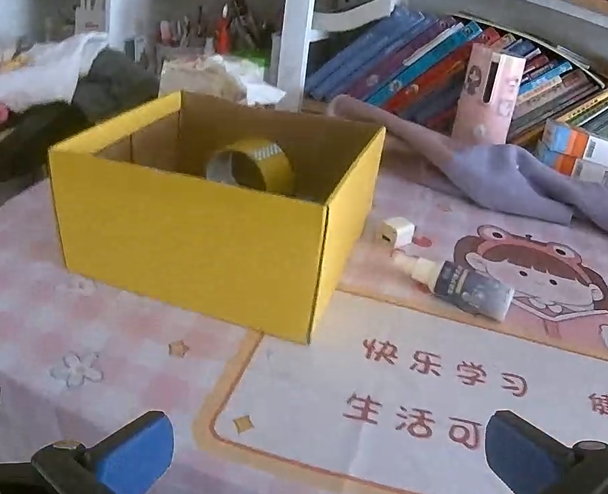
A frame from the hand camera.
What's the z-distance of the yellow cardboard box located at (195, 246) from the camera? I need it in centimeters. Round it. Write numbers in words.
thirty-six centimetres
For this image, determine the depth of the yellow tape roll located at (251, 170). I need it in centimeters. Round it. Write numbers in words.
fifty-two centimetres
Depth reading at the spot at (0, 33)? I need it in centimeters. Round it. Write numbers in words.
ninety-nine centimetres
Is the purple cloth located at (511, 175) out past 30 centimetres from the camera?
yes
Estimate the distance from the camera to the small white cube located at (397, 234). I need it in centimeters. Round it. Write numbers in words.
fifty-one centimetres
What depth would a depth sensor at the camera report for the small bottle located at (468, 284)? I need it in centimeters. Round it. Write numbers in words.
forty-three centimetres
